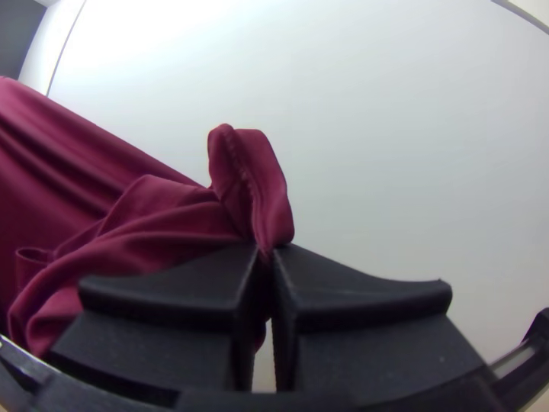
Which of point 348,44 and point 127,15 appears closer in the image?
point 348,44

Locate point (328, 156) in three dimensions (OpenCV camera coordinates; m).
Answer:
(0.087, -0.079, 0.412)

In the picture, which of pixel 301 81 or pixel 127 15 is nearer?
pixel 301 81

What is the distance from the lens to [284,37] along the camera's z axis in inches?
17.50

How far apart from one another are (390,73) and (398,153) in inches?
5.65

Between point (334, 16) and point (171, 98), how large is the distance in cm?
39.2

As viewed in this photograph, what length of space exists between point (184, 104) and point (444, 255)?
1.894ft

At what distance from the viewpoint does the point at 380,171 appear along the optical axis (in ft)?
1.272

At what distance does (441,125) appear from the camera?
0.356m

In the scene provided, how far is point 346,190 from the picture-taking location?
404 mm

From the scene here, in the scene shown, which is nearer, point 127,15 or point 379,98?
point 379,98

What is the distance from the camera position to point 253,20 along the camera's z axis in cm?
46.7

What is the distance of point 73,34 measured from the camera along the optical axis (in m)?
0.643

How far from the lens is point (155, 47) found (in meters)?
0.536

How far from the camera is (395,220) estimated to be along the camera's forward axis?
0.382 metres

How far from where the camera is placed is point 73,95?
2.004 feet

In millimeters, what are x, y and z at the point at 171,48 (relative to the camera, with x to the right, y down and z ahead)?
(-252, -379, 519)

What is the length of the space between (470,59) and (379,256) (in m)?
0.407

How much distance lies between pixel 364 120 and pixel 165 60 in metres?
0.481

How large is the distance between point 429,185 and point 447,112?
13.3 centimetres

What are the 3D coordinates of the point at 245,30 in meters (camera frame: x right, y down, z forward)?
(-0.063, -0.378, 0.472)

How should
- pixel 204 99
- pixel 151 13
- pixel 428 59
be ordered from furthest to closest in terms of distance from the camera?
pixel 151 13 → pixel 204 99 → pixel 428 59

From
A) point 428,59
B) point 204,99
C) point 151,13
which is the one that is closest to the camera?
point 428,59
